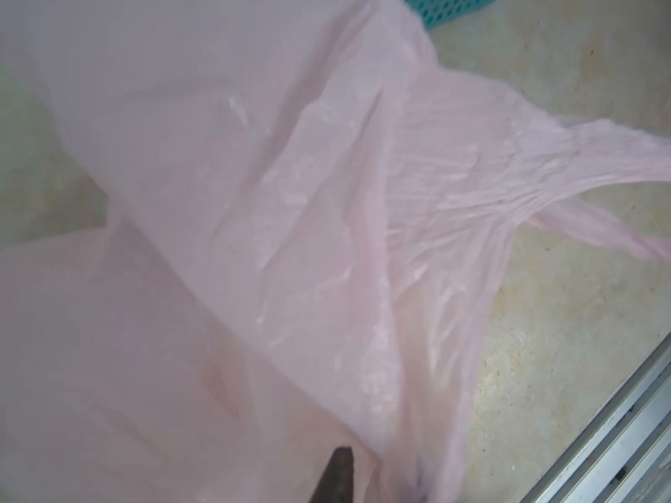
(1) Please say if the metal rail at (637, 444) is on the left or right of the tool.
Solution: That's right.
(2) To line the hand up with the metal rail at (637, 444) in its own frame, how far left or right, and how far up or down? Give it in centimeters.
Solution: Go 25.1 centimeters to the right and 17.2 centimeters down.
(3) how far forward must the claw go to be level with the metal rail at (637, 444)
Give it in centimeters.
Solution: The metal rail at (637, 444): 13.1 centimeters.
